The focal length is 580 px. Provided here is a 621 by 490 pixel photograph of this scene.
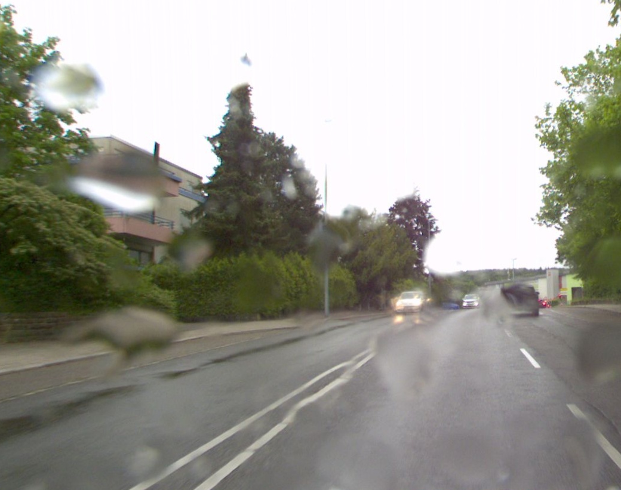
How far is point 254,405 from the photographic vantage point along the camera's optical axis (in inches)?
291

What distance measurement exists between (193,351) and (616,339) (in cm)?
1034

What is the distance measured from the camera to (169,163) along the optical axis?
4159cm

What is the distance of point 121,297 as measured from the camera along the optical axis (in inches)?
777

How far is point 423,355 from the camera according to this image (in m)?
11.2

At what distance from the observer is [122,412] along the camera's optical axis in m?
7.64

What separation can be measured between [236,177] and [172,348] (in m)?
16.7

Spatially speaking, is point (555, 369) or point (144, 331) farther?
point (144, 331)

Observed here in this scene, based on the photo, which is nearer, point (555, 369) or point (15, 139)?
point (555, 369)

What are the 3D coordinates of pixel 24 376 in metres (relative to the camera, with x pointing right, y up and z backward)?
(-4.43, -2.15, -10.78)

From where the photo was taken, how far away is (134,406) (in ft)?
25.6

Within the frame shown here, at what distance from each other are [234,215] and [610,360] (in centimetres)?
2235

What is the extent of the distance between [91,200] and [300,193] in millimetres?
24109

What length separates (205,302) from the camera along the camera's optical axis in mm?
27794

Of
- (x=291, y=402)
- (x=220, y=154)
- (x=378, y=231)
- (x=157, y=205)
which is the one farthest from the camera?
(x=378, y=231)

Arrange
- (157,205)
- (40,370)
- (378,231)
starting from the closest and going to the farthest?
1. (40,370)
2. (157,205)
3. (378,231)

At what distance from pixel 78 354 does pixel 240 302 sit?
1402 centimetres

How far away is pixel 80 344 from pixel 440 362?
30.1 feet

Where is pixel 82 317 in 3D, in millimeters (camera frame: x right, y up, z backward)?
(-5965, -2045, -18006)

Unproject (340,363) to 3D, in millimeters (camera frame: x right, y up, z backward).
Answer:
(627, -2151, -10741)

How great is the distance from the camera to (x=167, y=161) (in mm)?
41302

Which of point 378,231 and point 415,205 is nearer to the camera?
point 378,231

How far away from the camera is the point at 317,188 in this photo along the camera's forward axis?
4562cm
